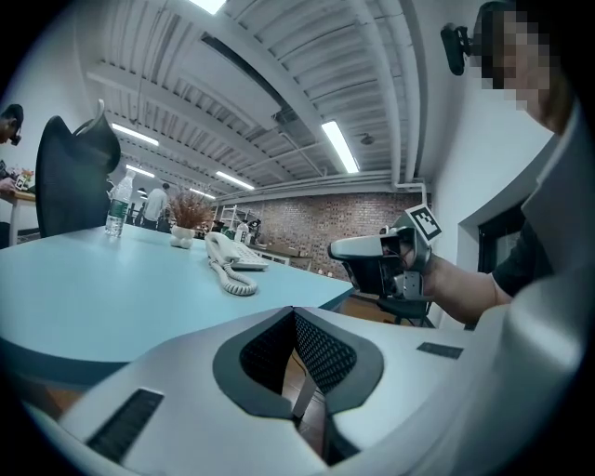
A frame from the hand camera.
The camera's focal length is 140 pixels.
Prompt: camera to point 417,218 distance pls
Response: ~18 cm.

Prompt: In terms of depth, which comes first from the camera: point 274,170 or point 418,186?
Response: Point 418,186.

Prompt: How far into the scene is point 324,188, counting from the camera?
Response: ~350 cm.

Prompt: So how far away from us is point 208,262 in this picture?
Response: ~38 cm.

